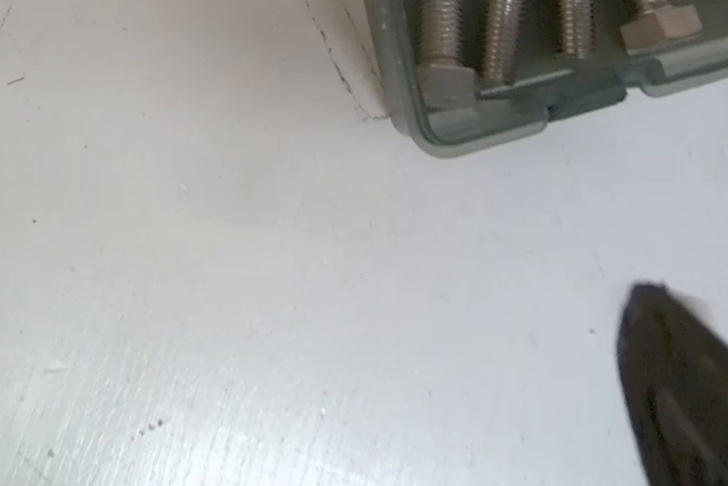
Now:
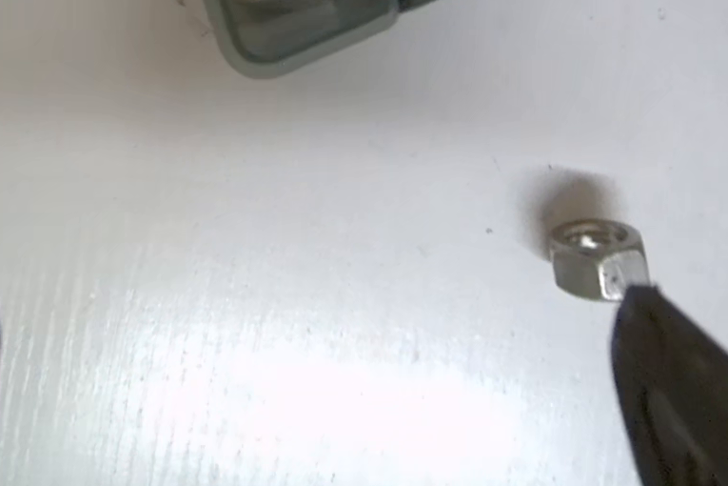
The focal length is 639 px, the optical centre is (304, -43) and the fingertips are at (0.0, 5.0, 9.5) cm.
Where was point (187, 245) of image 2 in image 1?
[339, 299]
